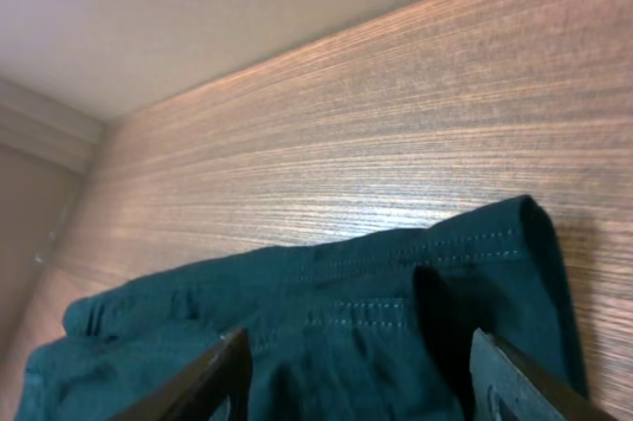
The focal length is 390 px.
the stitched dark fabric at pixel (83, 377) L/R of the fingertips = left
Cam-frame fingertip up/down to face the stitched dark fabric at pixel (83, 377) = down
end effector to the stitched dark fabric at pixel (83, 377) axial = 15.1 cm
